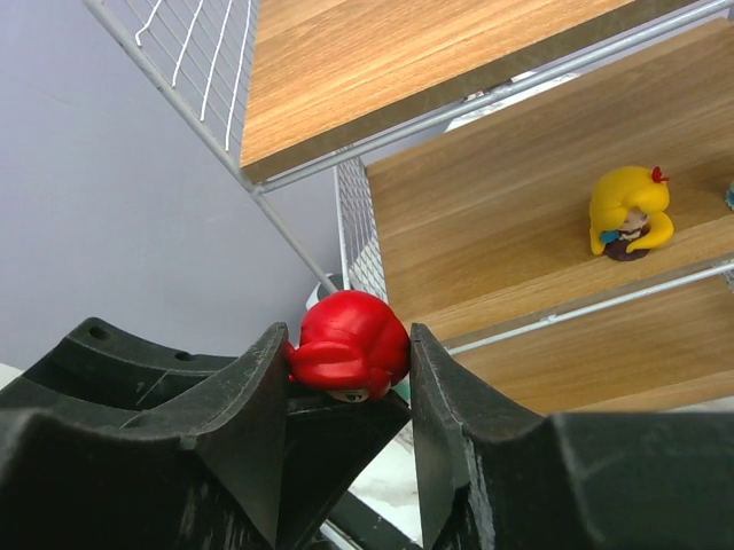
Q1. What depth would a depth sensor at the camera report for point x=197, y=282?
A1. ~525 mm.

Q2. What's the camera's distance to point x=346, y=178?
A2. ~320 mm.

Q3. In this picture, how far from the camera is point x=631, y=194?
A3. ~218 mm.

Q4. Is point x=184, y=324 nearer than 400 mm to the camera or not?
A4. No.

